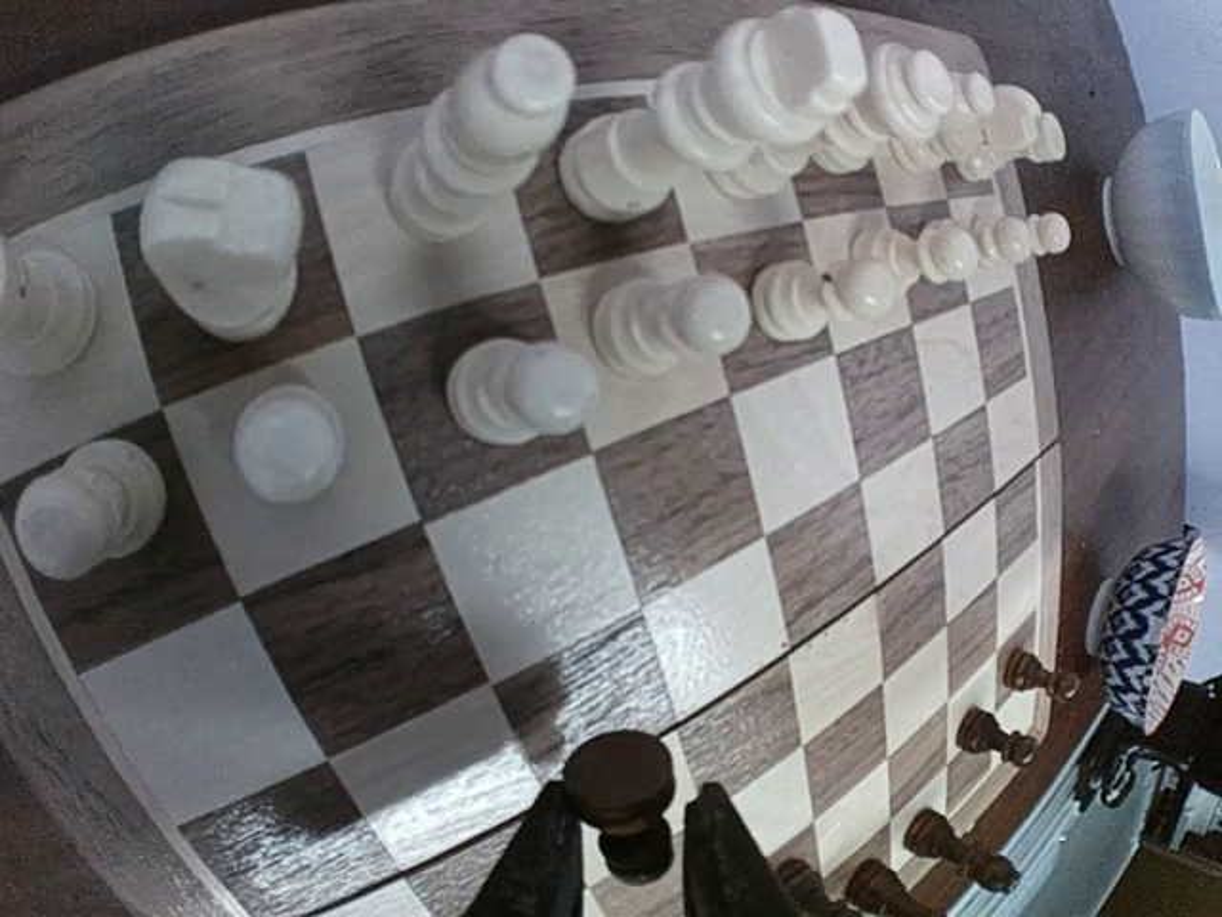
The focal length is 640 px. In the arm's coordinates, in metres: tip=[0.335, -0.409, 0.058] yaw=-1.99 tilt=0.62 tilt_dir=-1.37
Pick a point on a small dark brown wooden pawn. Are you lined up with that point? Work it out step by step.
Small dark brown wooden pawn: at (623, 774)
Going straight down, the gripper lands at: (635, 810)
Error right in the image ≈ -0.005 m
Error up in the image ≈ 0.012 m
Image right, in the arm's axes = (cos(yaw), sin(yaw)) = (cos(-1.99), sin(-1.99)) = (-0.407, -0.913)
Image up, in the arm's axes = (-sin(yaw), cos(yaw)) = (0.913, -0.407)
Move = error right · image right + error up · image up = -0.005 · (-0.407, -0.913) + 0.012 · (0.913, -0.407) = (0.013, 0.000) m
New position = tip + move = (0.335, -0.409) + (0.013, 0.000) = (0.348, -0.409) m
Distance to move = √(0.013² + 0.000²) = 0.013 m
Lined up (within 0.02 m)? 0.013 < 0.02, so yes
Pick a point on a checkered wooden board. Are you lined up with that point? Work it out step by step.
Checkered wooden board: at (571, 553)
Going straight down, the gripper lands at: (635, 810)
Error right in the image ≈ -0.001 m
Error up in the image ≈ 0.039 m
Image right, in the arm's axes = (cos(yaw), sin(yaw)) = (cos(-1.99), sin(-1.99)) = (-0.407, -0.913)
Image up, in the arm's axes = (-sin(yaw), cos(yaw)) = (0.913, -0.407)
Move = error right · image right + error up · image up = -0.001 · (-0.407, -0.913) + 0.039 · (0.913, -0.407) = (0.036, -0.015) m
New position = tip + move = (0.335, -0.409) + (0.036, -0.015) = (0.371, -0.424) m
Distance to move = √(0.036² + (-0.015)²) = 0.039 m
Lined up (within 0.02 m)? 0.039 ≥ 0.02, so no
